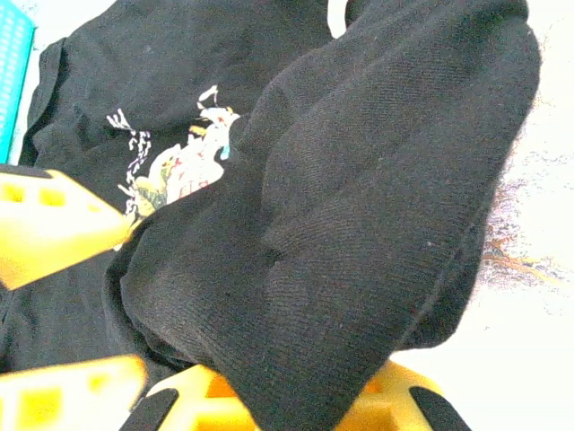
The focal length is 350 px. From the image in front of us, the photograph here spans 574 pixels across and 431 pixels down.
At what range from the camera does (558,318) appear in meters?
0.142

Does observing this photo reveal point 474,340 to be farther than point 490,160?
Yes

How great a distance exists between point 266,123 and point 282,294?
0.074 meters

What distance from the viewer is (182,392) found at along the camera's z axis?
63 millimetres

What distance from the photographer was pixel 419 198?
69 millimetres

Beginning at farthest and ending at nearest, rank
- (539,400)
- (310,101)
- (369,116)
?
(539,400) → (310,101) → (369,116)

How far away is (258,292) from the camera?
7.1cm

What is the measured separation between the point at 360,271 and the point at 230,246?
35 millimetres

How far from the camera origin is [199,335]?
67 mm

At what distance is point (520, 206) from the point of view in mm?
156

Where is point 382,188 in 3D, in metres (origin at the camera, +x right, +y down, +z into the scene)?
(0.020, -0.006, 0.075)

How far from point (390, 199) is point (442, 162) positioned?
0.57 inches

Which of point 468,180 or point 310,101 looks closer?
point 468,180

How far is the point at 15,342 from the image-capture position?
0.370 m

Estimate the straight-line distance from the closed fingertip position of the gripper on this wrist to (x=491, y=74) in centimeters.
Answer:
9.1

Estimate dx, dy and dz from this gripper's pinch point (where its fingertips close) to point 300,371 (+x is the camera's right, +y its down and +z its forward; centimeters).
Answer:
(0.1, -1.0, -3.6)

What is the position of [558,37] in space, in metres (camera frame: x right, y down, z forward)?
(0.125, -0.082, 0.160)

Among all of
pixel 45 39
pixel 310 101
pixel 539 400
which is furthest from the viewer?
pixel 45 39

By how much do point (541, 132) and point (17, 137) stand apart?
1.924 ft

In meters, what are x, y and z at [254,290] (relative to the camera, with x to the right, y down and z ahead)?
(-0.007, 0.015, 0.071)

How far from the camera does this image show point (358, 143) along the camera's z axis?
0.285ft

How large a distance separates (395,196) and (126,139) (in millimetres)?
320

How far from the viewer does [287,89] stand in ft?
0.391

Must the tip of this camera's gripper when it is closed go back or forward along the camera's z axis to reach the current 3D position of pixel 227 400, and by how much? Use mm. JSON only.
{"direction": "back", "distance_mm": 32}

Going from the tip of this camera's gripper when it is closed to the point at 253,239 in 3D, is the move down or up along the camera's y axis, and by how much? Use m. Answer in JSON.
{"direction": "up", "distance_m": 0.030}

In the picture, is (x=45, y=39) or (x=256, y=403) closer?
(x=256, y=403)

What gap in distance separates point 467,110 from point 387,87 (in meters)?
0.020
